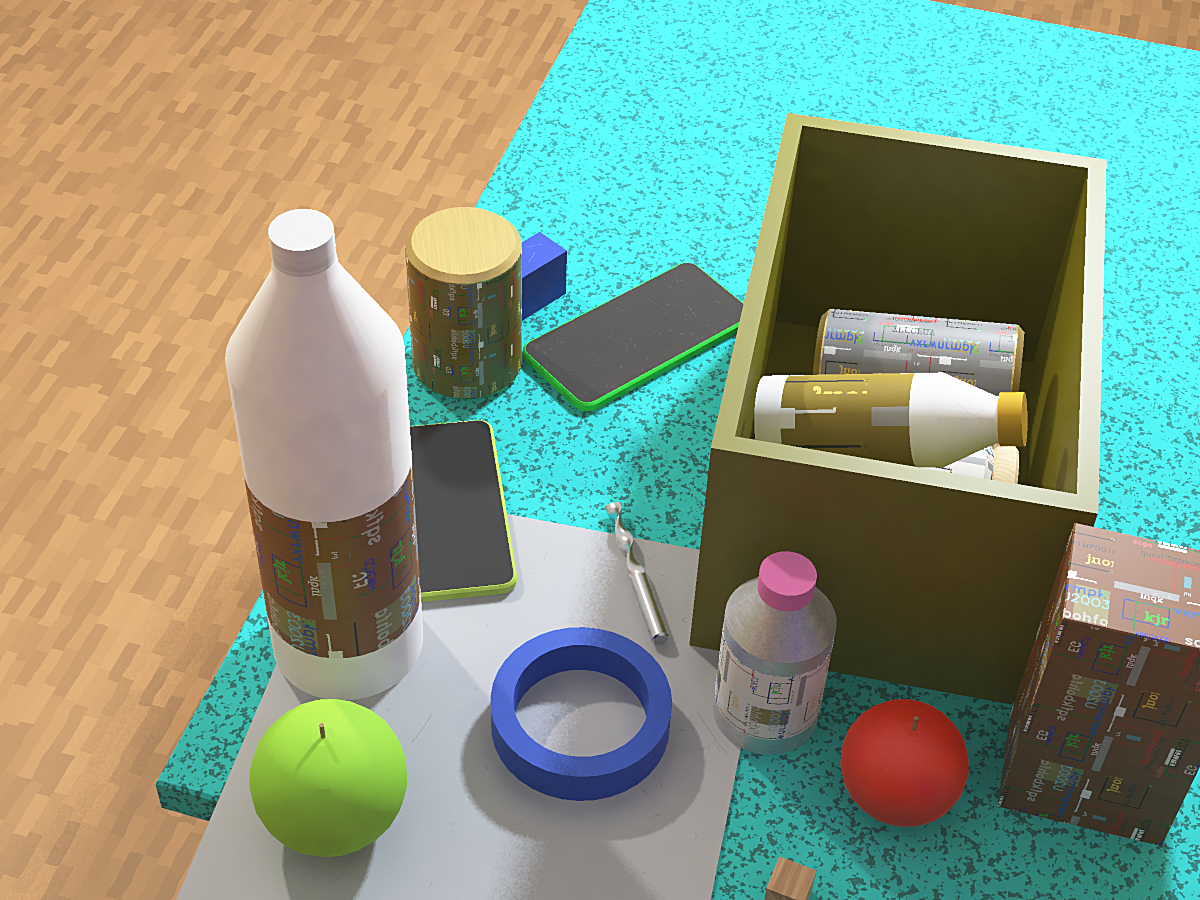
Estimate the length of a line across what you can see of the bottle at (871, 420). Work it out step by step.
Real size ≈ 14.9 cm
Edges: (754, 420), (1026, 420)
Size in pixels = 1026 - 754 = 272 px
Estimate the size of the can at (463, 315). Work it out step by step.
Real size ≈ 12.6 cm
Edges: (463, 207), (463, 398)
Size in pixels = 398 - 207 = 191 px
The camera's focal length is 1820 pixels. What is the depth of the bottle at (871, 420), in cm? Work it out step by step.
Distance = focal length · real size / size in pixels = 1820 · 14.9 / 272 = 99.7 cm
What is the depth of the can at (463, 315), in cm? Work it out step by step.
Distance = focal length · real size / size in pixels = 1820 · 12.6 / 191 = 120.1 cm
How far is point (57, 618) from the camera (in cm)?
208.3
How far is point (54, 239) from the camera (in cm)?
253.6
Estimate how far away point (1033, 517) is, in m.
0.937
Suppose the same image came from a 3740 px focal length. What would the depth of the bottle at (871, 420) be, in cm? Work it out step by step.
Distance = focal length · real size / size in pixels = 3740 · 14.9 / 272 = 204.9 cm
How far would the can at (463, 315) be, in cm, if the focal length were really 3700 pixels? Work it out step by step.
Distance = focal length · real size / size in pixels = 3700 · 12.6 / 191 = 244.1 cm
